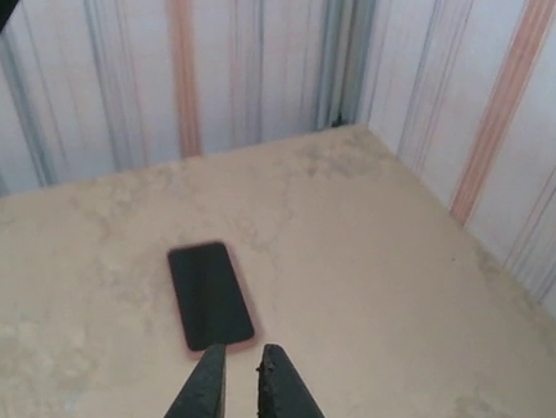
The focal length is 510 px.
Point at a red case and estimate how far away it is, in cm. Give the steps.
Location: (210, 295)
Edge pixels: (178, 302), (241, 287)
Apparent size = sqrt((241 - 178)^2 + (302 - 287)^2) = 65 px
True size: about 7.0 cm
Depth = focal length * true size / apparent size = 510 * 7.0 / 65 = 54.9 cm
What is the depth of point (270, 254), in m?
0.599
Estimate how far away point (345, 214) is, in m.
0.652
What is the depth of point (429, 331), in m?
0.516
